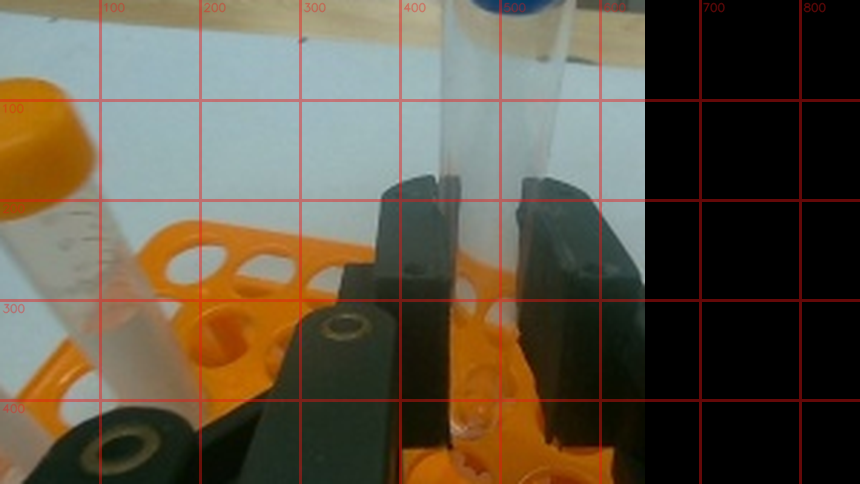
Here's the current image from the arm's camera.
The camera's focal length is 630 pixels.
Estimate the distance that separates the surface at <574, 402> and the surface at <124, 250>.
7.9cm
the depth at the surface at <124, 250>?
11.6cm
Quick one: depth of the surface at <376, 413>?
5.9cm
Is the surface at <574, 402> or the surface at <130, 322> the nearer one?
the surface at <574, 402>
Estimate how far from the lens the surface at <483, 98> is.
6.1cm
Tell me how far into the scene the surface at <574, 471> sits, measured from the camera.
11.8cm
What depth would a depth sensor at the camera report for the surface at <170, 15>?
49.4cm
